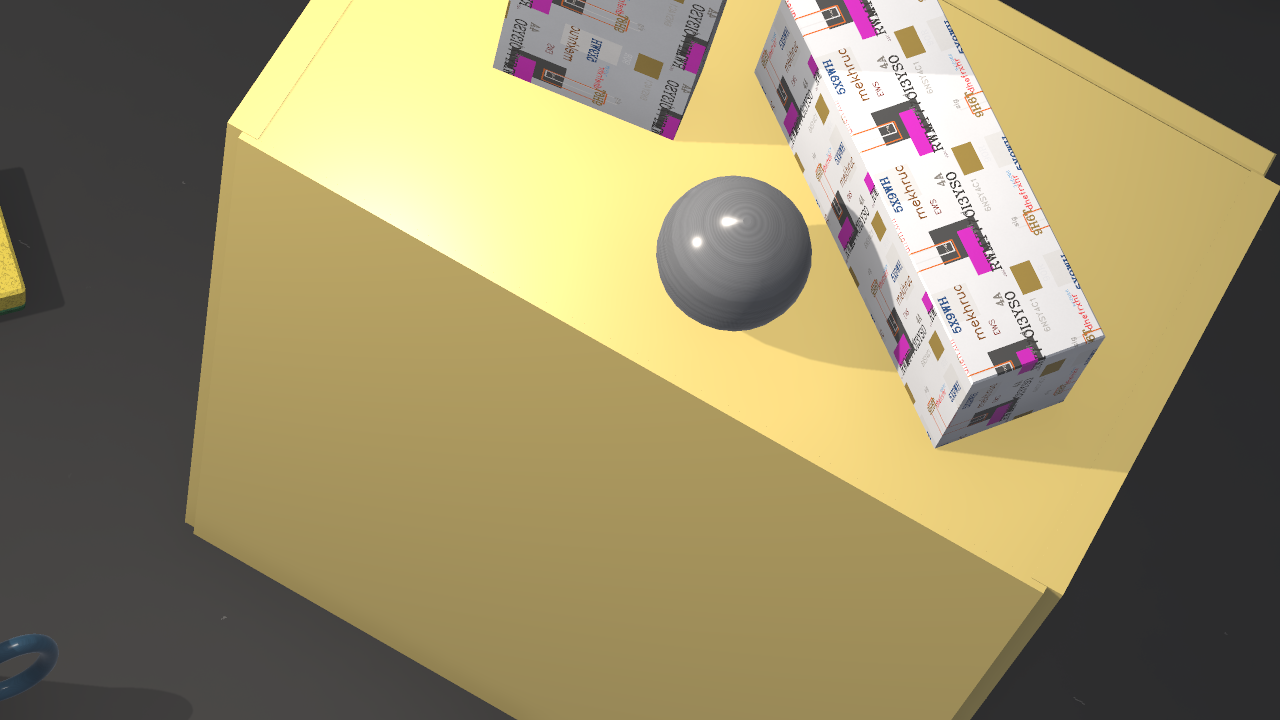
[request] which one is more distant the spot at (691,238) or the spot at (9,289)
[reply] The spot at (9,289) is farther.
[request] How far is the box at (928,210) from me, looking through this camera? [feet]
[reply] Approximately 5.4 ft.
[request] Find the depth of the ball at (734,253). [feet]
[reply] It's about 5.4 ft away.
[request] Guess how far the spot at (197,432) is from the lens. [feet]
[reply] The camera is 6.7 ft from the spot at (197,432).
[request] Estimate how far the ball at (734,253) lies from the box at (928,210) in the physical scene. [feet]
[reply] They're about 0.3 ft apart.
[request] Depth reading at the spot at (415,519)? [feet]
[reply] 6.5 ft.
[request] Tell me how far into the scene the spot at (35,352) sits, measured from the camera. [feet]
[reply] Around 7.2 ft.
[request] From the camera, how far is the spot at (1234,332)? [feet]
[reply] Depth: 7.5 ft.
